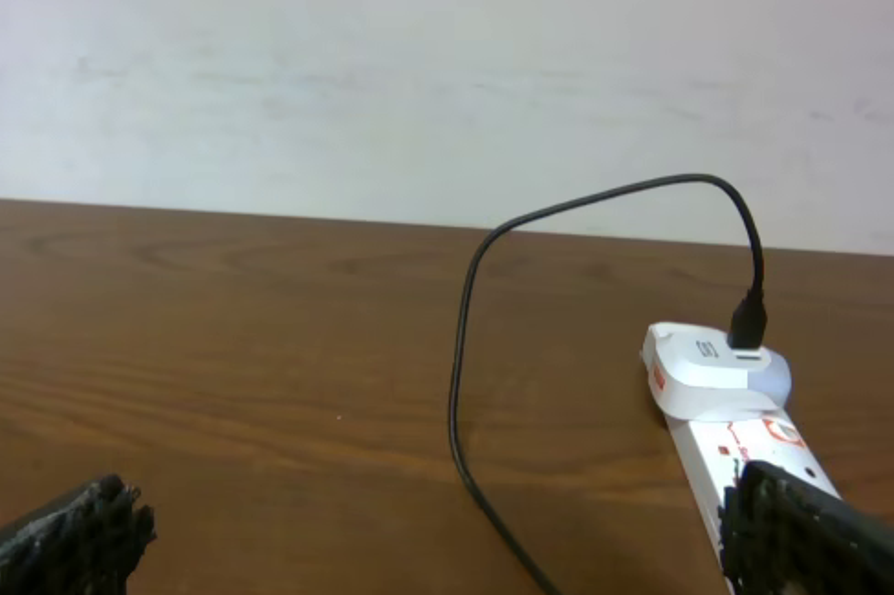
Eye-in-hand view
To grasp the white adapter seen at <720, 387>, the jaws have to slide right.
